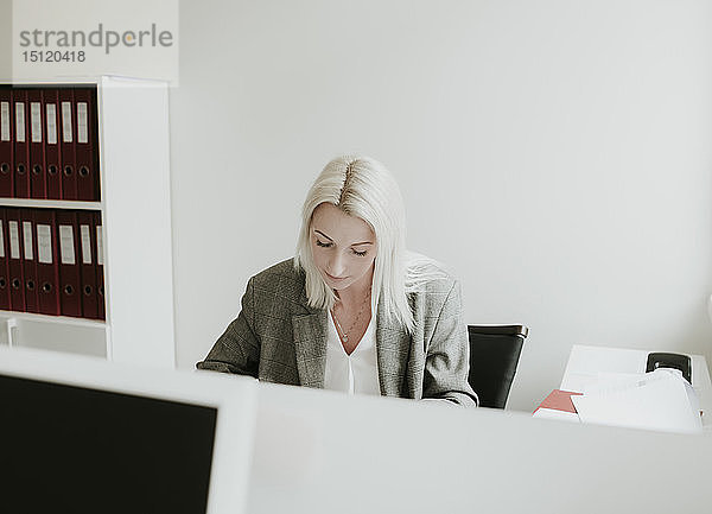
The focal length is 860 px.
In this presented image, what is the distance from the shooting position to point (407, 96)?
9.86 ft

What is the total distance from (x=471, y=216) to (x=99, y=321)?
54.5 inches

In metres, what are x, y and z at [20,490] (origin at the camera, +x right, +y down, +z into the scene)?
(-0.25, 0.18, 0.65)

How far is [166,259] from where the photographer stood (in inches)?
133

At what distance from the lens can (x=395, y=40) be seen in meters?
2.99

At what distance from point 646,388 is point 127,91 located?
80.3 inches

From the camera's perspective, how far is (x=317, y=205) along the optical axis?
1.88 meters

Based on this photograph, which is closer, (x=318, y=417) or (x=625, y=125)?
(x=318, y=417)

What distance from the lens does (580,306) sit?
2859 millimetres

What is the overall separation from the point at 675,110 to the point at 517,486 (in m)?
2.34

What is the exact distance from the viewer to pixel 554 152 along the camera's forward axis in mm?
2840

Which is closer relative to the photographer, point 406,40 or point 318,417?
point 318,417

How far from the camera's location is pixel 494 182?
2.93 meters

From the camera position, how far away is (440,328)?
6.35 ft

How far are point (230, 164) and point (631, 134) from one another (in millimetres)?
1459

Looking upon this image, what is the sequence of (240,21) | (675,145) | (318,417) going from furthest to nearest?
(240,21)
(675,145)
(318,417)

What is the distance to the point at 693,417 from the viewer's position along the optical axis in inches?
71.6

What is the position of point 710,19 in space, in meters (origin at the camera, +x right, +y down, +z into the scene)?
(1.07, -0.72, 2.62)

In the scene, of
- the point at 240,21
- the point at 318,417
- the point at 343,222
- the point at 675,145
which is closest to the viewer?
the point at 318,417

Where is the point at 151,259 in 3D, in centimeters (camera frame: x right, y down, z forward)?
(-78, 1, 328)

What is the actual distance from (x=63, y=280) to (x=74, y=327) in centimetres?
17

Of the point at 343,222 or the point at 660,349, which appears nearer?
the point at 343,222

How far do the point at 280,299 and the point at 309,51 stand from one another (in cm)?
146
